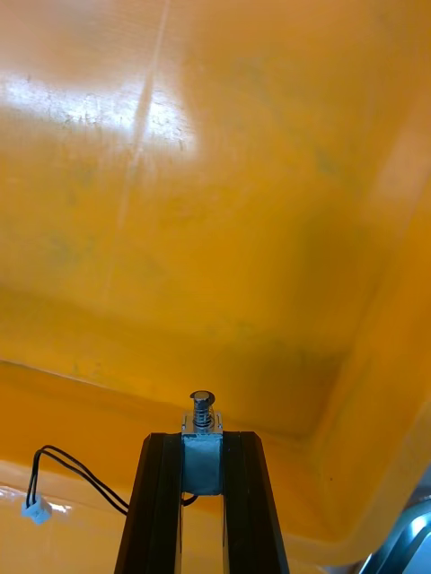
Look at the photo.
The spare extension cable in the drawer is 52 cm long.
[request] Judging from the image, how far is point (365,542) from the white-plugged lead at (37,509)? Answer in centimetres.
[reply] 16.2
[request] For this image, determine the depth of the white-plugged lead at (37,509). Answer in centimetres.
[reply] 17.2
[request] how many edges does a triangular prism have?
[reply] nine
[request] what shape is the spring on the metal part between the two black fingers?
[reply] It's a small coil wound around a pin.
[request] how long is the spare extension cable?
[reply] 52 cm
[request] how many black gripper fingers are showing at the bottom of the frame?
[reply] two
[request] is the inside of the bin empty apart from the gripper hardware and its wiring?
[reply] yes, looks empty
